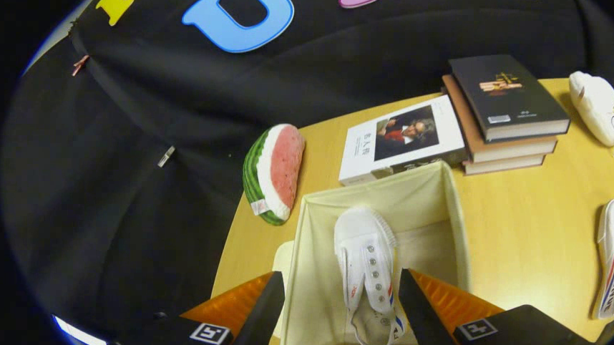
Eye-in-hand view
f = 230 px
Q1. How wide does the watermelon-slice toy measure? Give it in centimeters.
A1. 14.3

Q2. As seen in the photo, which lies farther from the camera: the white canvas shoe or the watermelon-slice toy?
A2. watermelon-slice toy

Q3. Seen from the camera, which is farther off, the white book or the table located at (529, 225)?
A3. white book

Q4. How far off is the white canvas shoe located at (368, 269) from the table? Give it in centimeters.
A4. 28.5

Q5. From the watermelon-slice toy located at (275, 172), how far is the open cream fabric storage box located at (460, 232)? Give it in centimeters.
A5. 44.5

